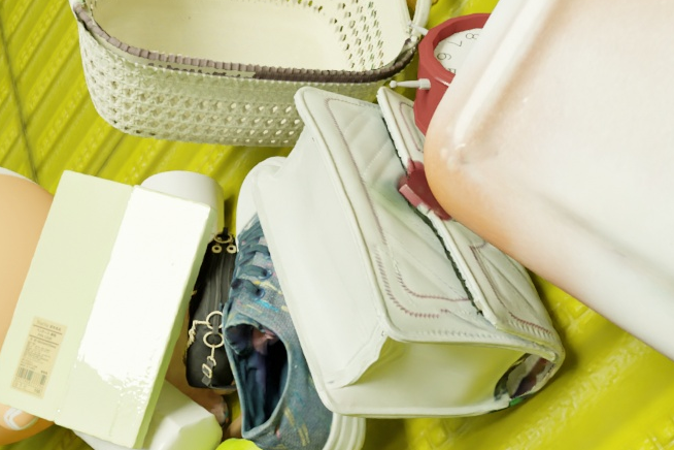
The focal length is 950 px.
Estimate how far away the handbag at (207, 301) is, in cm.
72.8
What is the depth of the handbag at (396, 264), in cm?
57.0
